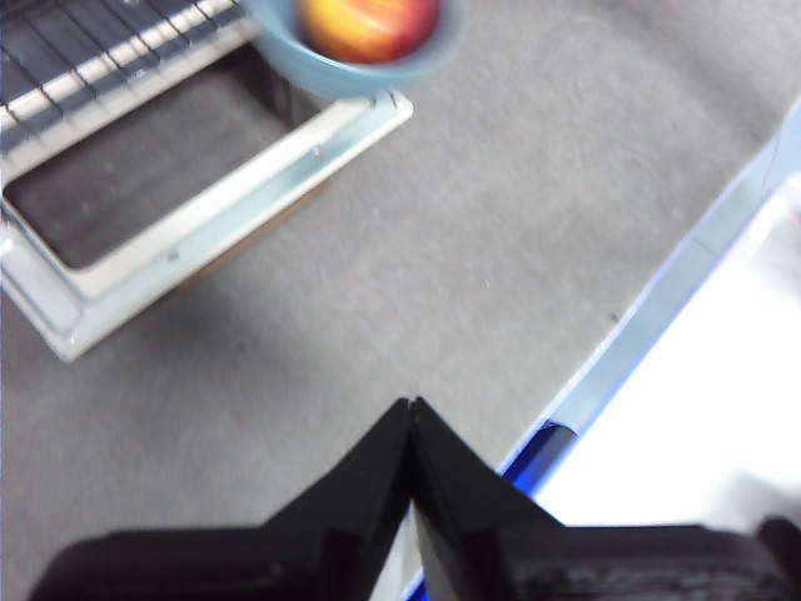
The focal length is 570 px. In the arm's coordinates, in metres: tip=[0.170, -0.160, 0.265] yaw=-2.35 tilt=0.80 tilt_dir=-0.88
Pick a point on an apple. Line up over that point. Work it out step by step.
Apple: at (346, 30)
Going straight down, the gripper lands at: (371, 524)
Offset right in the image ~ -0.025 m
Offset up in the image ~ 0.255 m
Image right, in the arm's axes = (cos(yaw), sin(yaw)) = (cos(-2.35), sin(-2.35)) = (-0.703, -0.711)
Image up, in the arm's axes = (-sin(yaw), cos(yaw)) = (0.711, -0.703)
Move = offset right * image right + offset up * image up = -0.025 * (-0.703, -0.711) + 0.255 * (0.711, -0.703) = (0.199, -0.161) m
New position = tip + move = (0.170, -0.160) + (0.199, -0.161) = (0.369, -0.321) m
Length of the move = sqrt(0.199**2 + (-0.161)**2) = 0.256 m
Lined up already (within 0.02 m)? 0.256 >= 0.02, so no
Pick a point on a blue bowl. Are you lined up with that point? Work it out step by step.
Blue bowl: at (313, 71)
Going straight down, the gripper lands at: (371, 524)
Offset right in the image ~ -0.043 m
Offset up in the image ~ 0.229 m
Image right, in the arm's axes = (cos(yaw), sin(yaw)) = (cos(-2.35), sin(-2.35)) = (-0.703, -0.711)
Image up, in the arm's axes = (-sin(yaw), cos(yaw)) = (0.711, -0.703)
Move = offset right * image right + offset up * image up = -0.043 * (-0.703, -0.711) + 0.229 * (0.711, -0.703) = (0.193, -0.130) m
New position = tip + move = (0.170, -0.160) + (0.193, -0.130) = (0.363, -0.290) m
Length of the move = sqrt(0.193**2 + (-0.130)**2) = 0.233 m
Lined up (within 0.02 m)? 0.233 >= 0.02, so no
